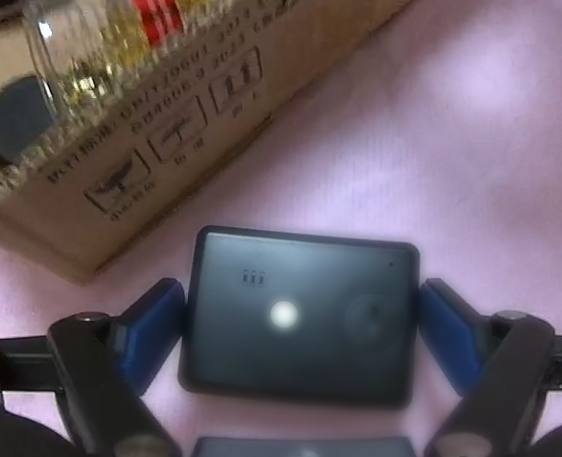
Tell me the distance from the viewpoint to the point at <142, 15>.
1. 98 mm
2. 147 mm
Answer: 2. 147 mm
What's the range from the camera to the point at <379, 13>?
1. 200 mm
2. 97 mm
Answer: 1. 200 mm
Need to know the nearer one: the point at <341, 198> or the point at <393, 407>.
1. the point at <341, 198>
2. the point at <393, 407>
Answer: 2. the point at <393, 407>
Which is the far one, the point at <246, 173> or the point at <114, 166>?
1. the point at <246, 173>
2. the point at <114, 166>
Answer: 1. the point at <246, 173>
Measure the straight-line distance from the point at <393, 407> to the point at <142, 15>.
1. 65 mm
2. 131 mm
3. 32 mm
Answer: 2. 131 mm
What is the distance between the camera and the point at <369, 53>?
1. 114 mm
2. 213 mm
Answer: 2. 213 mm
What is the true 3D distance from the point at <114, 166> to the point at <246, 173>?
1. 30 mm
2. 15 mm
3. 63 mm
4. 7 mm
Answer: 3. 63 mm
